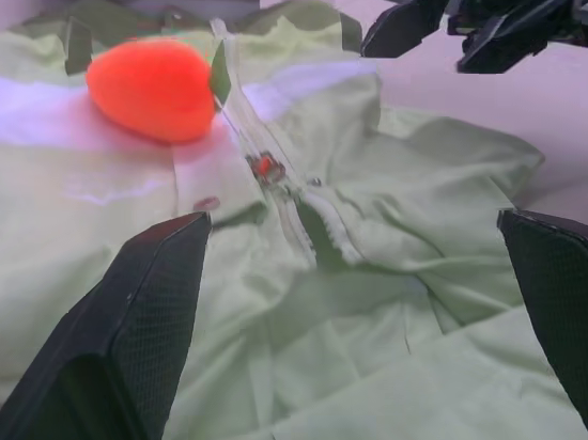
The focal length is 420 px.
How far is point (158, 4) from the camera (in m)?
0.474
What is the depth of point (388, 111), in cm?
32.4
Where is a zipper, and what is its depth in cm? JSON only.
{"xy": [276, 174], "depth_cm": 23.4}
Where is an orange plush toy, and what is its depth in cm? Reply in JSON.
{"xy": [150, 85], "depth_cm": 24.4}
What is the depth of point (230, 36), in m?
0.383
